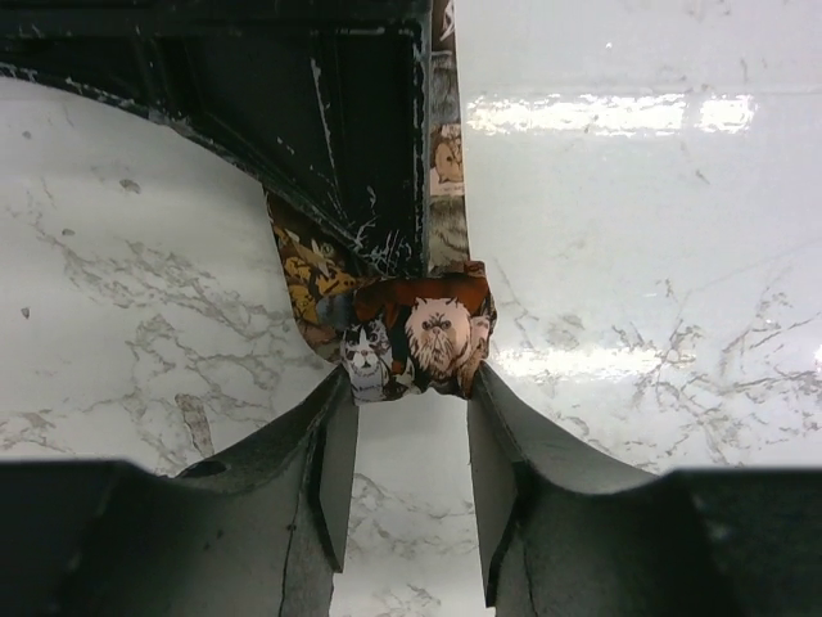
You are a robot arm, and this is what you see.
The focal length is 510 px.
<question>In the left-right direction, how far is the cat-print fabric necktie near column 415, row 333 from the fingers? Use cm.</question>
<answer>Right by 0.1 centimetres.</answer>
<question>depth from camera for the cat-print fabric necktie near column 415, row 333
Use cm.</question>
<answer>12.9 centimetres.</answer>
